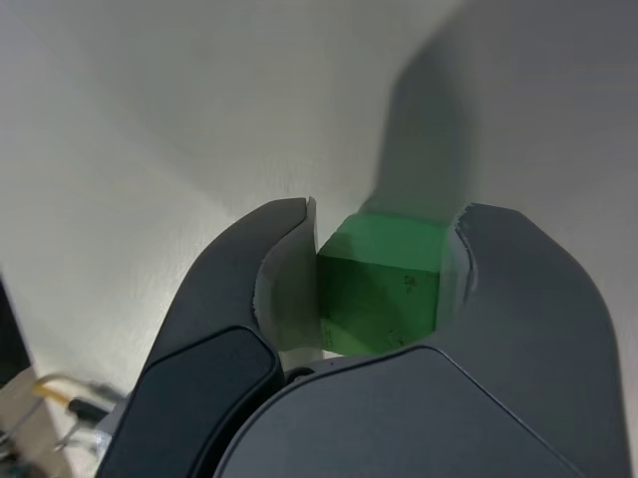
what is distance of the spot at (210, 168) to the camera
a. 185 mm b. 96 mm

a

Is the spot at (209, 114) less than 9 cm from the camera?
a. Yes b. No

b

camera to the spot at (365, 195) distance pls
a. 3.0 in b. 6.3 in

b

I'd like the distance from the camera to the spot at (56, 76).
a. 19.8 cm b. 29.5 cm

a

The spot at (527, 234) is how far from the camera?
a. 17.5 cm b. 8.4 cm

b

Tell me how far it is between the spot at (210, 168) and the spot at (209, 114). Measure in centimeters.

2.6 cm.

